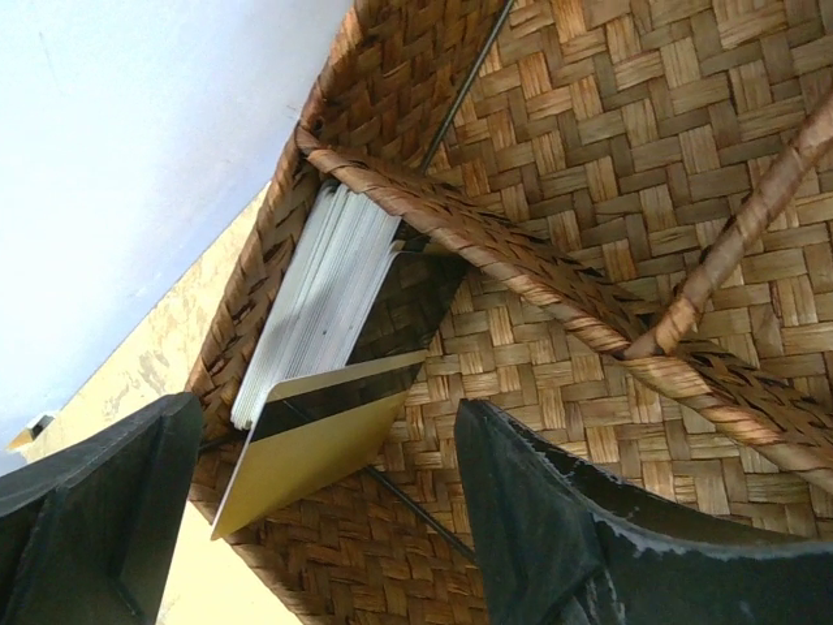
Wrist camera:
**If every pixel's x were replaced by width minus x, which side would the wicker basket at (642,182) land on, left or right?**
Left.

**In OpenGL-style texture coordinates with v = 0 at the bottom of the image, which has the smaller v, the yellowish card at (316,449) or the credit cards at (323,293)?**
The yellowish card.

